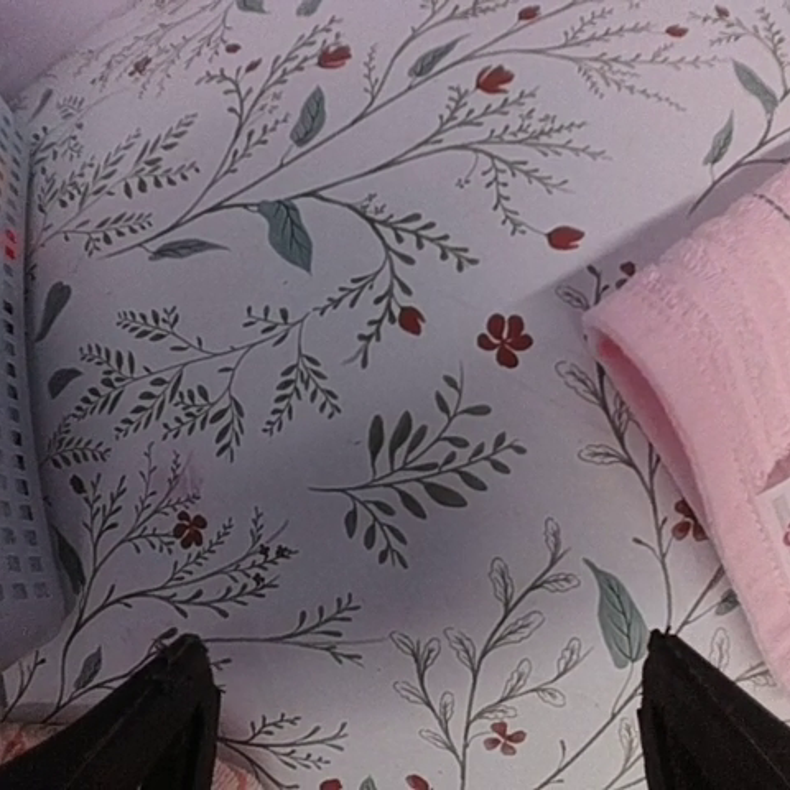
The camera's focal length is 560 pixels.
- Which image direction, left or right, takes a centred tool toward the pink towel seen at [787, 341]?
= right
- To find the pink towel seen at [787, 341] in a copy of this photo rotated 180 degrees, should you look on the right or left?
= left
